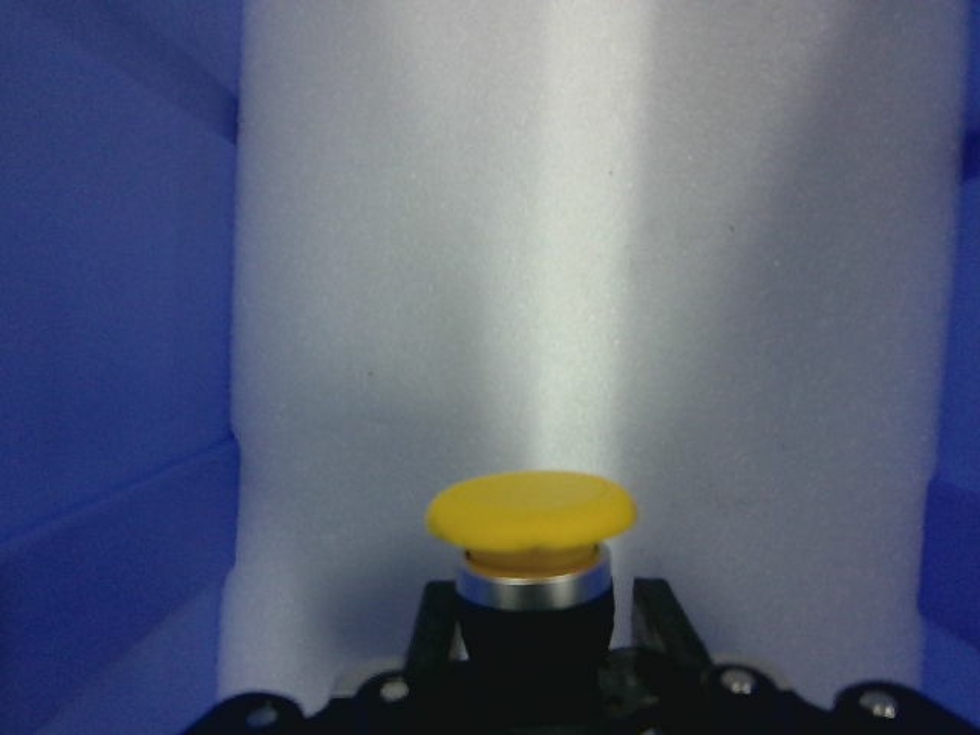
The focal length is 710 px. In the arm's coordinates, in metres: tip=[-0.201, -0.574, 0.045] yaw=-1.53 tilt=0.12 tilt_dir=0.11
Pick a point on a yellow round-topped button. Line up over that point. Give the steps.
Yellow round-topped button: at (518, 521)
Going straight down, the gripper lands at: (545, 623)
Offset right in the image: about -0.006 m
Offset up in the image: about 0.026 m
Image right, in the arm's axes = (cos(yaw), sin(yaw)) = (cos(-1.53), sin(-1.53)) = (0.041, -0.999)
Image up, in the arm's axes = (-sin(yaw), cos(yaw)) = (0.999, 0.041)
Move = offset right * image right + offset up * image up = -0.006 * (0.041, -0.999) + 0.026 * (0.999, 0.041) = (0.026, 0.007) m
Target = tip + move = (-0.201, -0.574) + (0.026, 0.007) = (-0.175, -0.567) m
Distance to move = sqrt(0.026^2 + 0.007^2) = 0.027 m
Lined up to begin with (within 0.02 m)? 0.027 >= 0.02, so no
